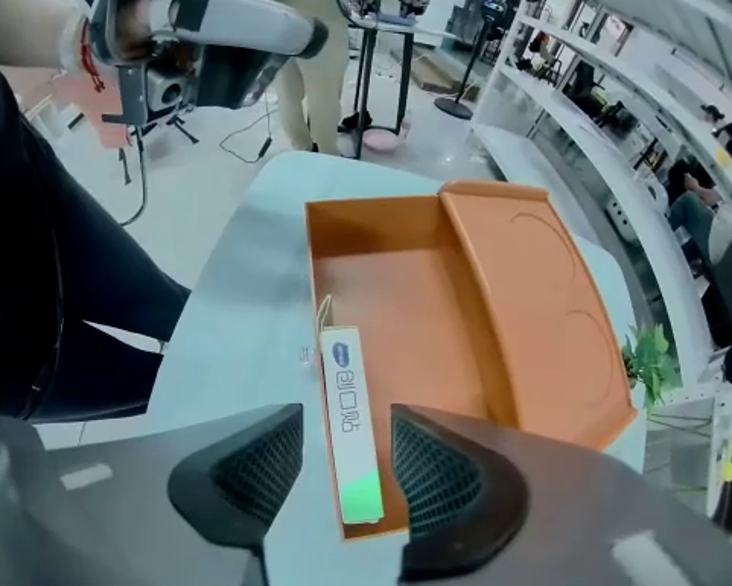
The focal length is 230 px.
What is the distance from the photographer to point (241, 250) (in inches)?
8.35

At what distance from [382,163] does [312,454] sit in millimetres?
1495

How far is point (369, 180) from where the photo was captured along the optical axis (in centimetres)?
27.6

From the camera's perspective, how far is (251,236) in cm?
22.0

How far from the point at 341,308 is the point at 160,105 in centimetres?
22.2

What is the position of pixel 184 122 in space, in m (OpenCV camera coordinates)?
(-1.396, -1.353, 1.228)

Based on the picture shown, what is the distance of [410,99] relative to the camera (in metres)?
1.798

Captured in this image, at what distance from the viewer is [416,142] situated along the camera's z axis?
1.484 m

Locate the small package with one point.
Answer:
(350, 428)

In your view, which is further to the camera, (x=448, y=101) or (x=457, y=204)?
(x=448, y=101)

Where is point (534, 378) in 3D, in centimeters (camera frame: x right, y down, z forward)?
(11.6, 5.8, 13.5)

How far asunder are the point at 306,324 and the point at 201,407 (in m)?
0.116

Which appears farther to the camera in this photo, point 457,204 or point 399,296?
point 399,296

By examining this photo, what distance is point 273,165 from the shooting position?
0.267 metres

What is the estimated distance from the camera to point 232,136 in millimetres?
1204

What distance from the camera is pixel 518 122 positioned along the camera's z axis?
57.81 inches

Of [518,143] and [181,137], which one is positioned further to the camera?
[518,143]

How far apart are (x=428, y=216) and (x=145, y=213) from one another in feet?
4.880
